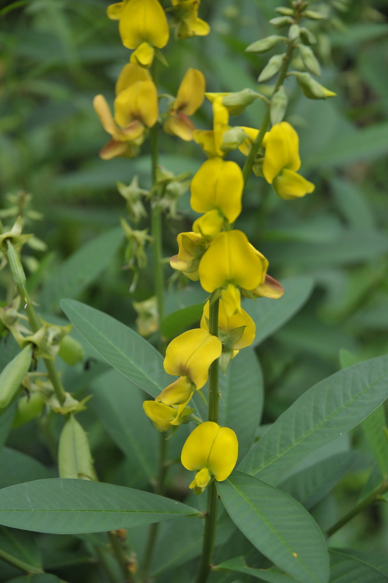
Prompt: What's the green seed pod near [75, 452]'s width? Tell me briefly.
Response: The green seed pod near [75, 452] measures 1.4 centimetres across.

Prompt: Looking at this picture, how long is the yellow flower near [128, 112]? Use a full sentence.
Response: The actual length of the yellow flower near [128, 112] is close to 4.3 centimetres.

Prompt: Which has more distance from the camera: the green stem near [266, 118] or the green seed pod near [75, 452]? Use a full sentence.
Response: Seen from the camera, of the green seed pod near [75, 452] and the green stem near [266, 118] the further one is the green seed pod.

Prompt: Where along the depth axis is the yellow flower near [128, 112], counting from the camera? Use a full sentence.
Response: Seen from the camera, the yellow flower near [128, 112] lies at a depth of 39.4 centimetres.

